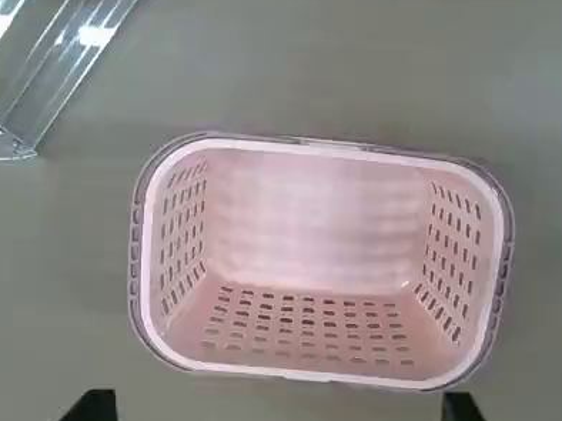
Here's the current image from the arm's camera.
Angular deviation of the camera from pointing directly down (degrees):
12°
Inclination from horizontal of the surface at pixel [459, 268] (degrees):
85°
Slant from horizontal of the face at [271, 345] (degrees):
87°
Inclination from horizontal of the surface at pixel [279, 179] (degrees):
2°
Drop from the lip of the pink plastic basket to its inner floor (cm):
17.1 cm
